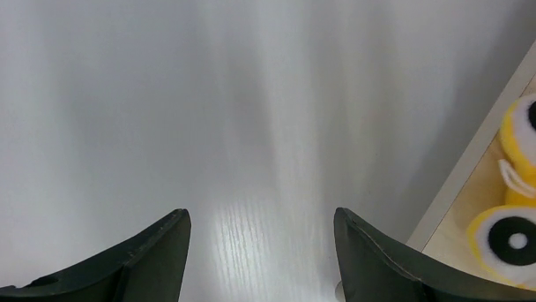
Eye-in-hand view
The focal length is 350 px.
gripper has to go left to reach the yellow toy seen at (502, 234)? no
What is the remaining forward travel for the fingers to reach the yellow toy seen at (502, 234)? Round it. 3cm
